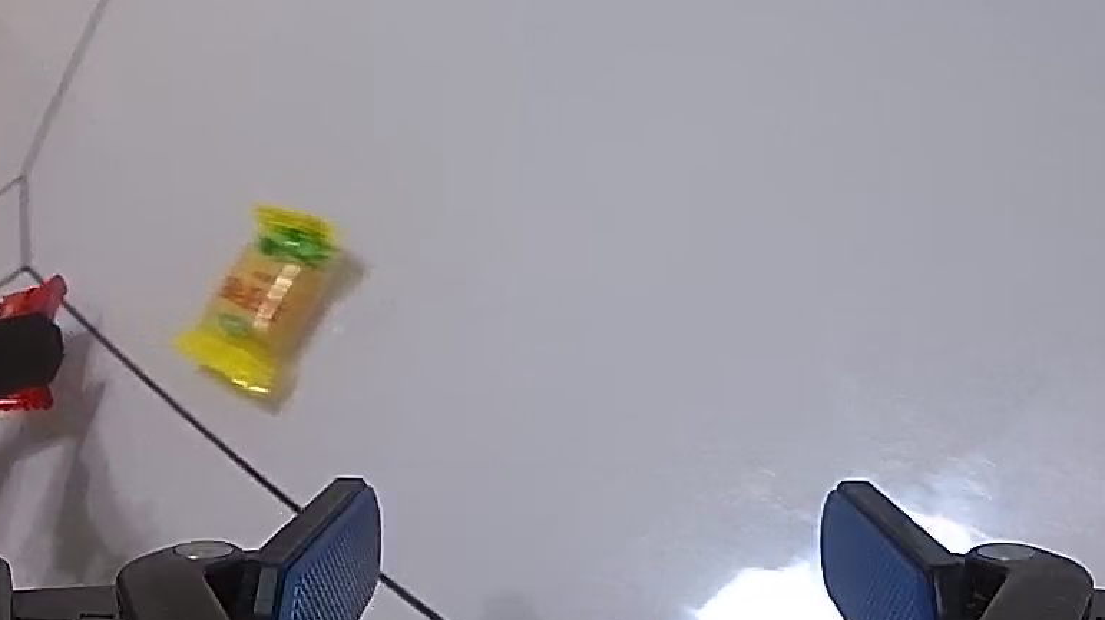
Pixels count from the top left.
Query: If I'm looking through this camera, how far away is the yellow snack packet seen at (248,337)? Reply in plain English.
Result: Measured from the camera, the yellow snack packet seen at (248,337) is 24.8 cm away.
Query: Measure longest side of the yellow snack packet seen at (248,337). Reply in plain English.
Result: Tip to tip, the yellow snack packet seen at (248,337) measures about 4.6 cm.
